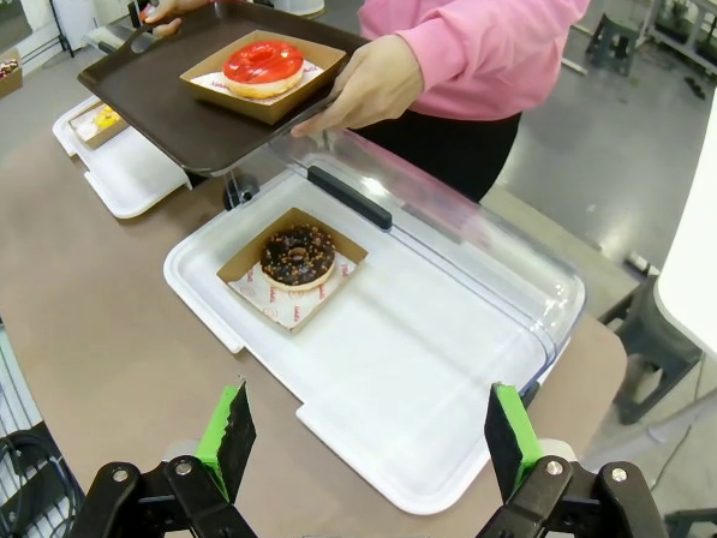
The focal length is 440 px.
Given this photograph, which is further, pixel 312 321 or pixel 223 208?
pixel 223 208

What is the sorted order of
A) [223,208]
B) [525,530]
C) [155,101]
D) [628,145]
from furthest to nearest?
[628,145], [223,208], [155,101], [525,530]

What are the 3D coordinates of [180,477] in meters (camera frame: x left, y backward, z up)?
(0.041, -0.087, -0.048)

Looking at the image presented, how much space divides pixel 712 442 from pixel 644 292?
0.78 metres

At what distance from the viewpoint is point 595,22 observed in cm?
316.9

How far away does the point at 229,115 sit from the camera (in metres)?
0.44

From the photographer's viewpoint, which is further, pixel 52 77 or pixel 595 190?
pixel 52 77

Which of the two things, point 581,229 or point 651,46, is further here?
point 651,46

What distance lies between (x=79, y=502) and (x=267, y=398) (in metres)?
0.38

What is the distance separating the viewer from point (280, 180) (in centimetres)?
62.3

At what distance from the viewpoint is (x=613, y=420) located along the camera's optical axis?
1.28 meters

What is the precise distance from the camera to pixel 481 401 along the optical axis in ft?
1.47

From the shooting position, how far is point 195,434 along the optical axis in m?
0.43

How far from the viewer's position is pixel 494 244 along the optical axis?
538 millimetres

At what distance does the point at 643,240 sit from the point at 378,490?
1962mm

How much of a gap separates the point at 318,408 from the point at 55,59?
3.80 m

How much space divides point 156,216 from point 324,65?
1.151 ft

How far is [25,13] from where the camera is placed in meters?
2.25

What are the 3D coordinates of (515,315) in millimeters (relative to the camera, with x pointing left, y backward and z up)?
(-196, -517, -57)

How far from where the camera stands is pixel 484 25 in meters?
0.41

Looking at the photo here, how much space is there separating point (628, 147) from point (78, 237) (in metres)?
2.69

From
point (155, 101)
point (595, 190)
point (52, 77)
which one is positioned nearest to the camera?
point (155, 101)

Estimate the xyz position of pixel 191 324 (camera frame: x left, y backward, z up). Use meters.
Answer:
(0.208, -0.512, -0.069)
